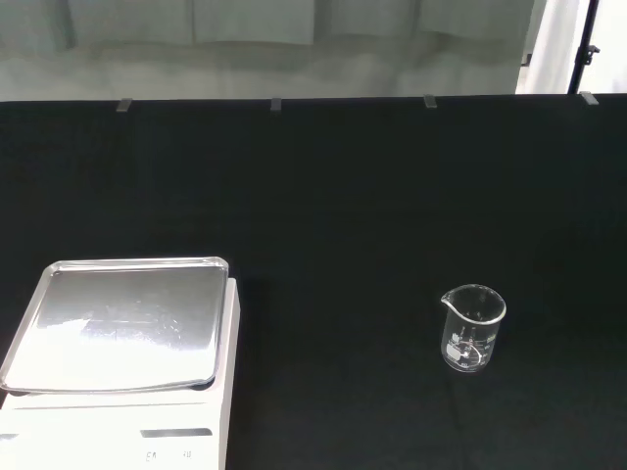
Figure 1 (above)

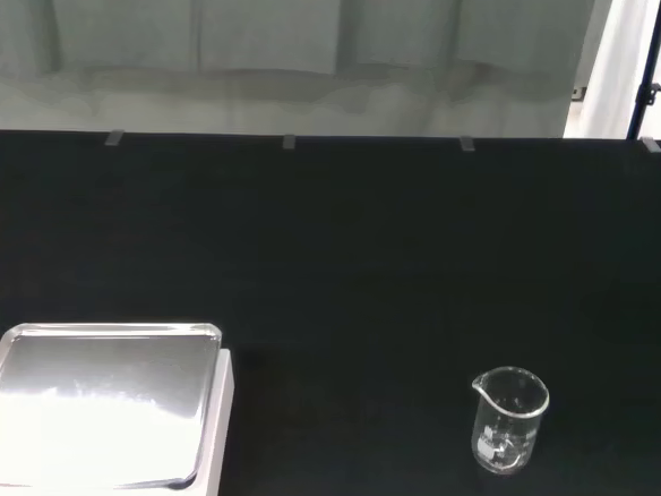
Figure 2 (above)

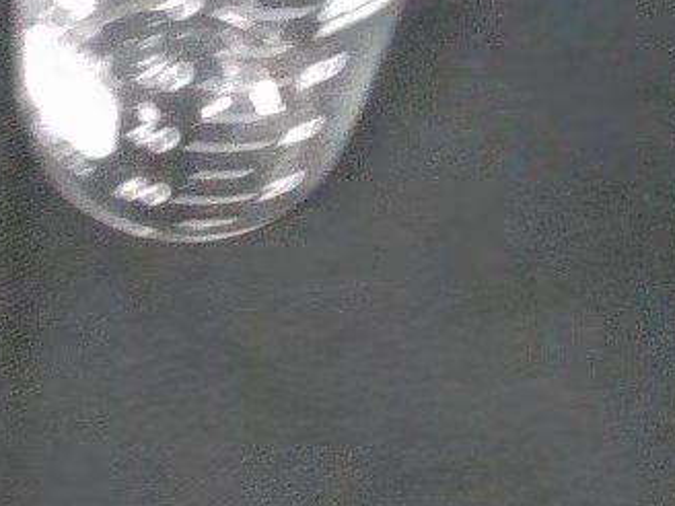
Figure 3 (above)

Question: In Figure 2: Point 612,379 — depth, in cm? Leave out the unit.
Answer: 67.9

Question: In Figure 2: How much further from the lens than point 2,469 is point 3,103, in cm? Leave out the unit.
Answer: 55.0

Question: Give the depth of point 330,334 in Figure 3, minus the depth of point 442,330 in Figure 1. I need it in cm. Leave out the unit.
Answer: -47.0

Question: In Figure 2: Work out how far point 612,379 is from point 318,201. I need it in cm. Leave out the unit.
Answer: 42.0

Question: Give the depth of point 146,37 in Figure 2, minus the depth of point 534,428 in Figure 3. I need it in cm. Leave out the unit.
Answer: 80.6

